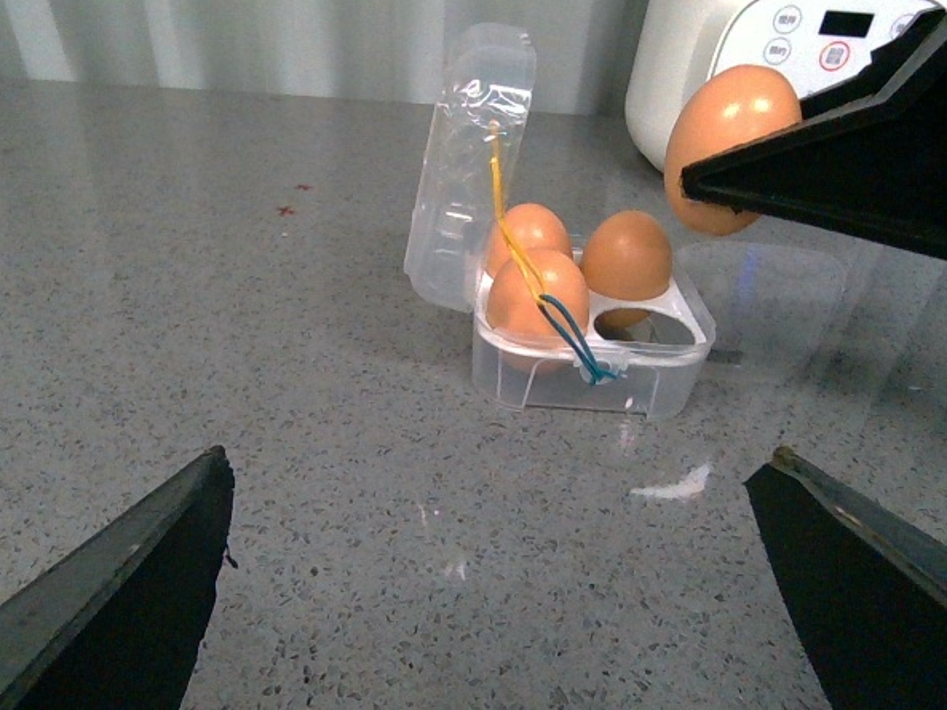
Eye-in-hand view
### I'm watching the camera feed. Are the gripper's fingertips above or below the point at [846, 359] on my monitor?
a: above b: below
b

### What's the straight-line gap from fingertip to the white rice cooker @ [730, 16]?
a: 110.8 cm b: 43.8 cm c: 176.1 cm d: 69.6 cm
b

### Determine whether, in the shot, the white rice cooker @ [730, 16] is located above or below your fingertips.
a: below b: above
b

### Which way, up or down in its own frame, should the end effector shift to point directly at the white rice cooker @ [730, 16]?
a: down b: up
b

